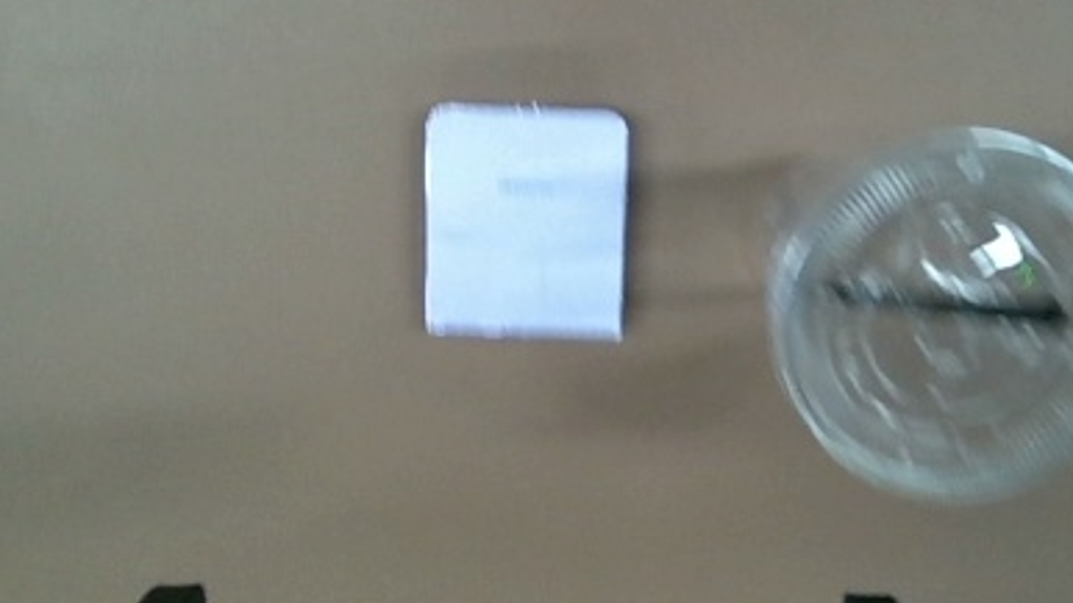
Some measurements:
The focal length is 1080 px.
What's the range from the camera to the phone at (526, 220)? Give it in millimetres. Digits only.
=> 413
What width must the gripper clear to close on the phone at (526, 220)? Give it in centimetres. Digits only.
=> 7.9
